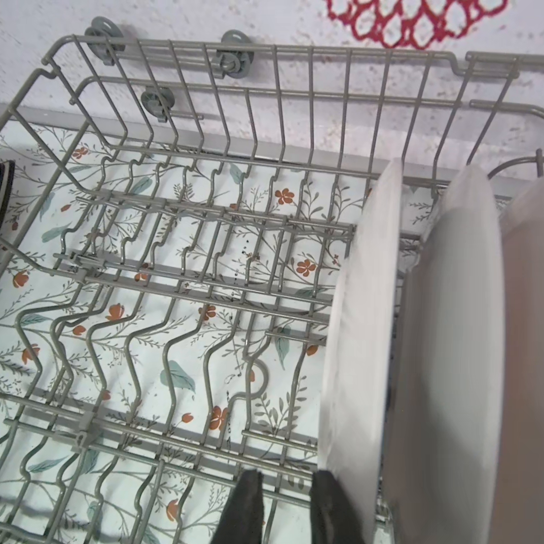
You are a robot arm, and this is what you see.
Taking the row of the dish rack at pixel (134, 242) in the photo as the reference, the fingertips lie below it.
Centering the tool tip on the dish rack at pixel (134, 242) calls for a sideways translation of 139 mm to the left.
